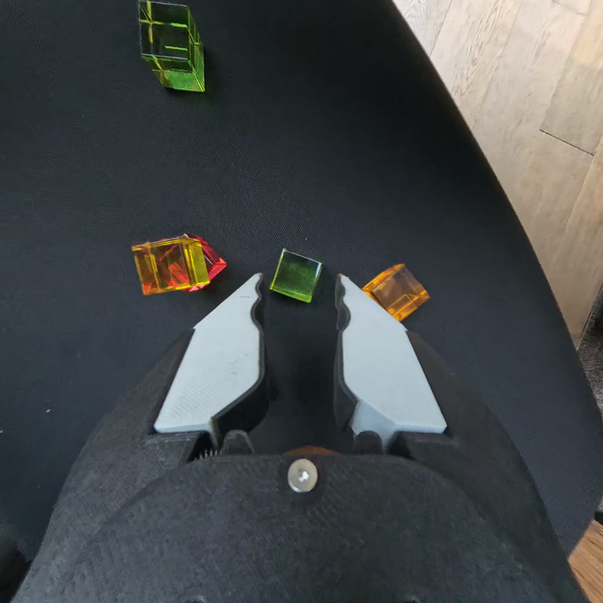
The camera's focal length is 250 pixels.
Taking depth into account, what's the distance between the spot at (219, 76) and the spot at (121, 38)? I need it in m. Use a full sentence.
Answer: The Euclidean distance from the spot at (219, 76) to the spot at (121, 38) measures 0.057 m.
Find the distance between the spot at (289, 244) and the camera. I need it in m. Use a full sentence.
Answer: In this image, the depth of the spot at (289, 244) is roughly 0.164 m.
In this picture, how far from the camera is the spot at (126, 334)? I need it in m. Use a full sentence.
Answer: The spot at (126, 334) appears at a camera distance of 0.167 m.
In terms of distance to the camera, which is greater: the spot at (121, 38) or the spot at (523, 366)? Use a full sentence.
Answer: Measured from the camera, the farther of the spot at (121, 38) and the spot at (523, 366) is the spot at (523, 366).
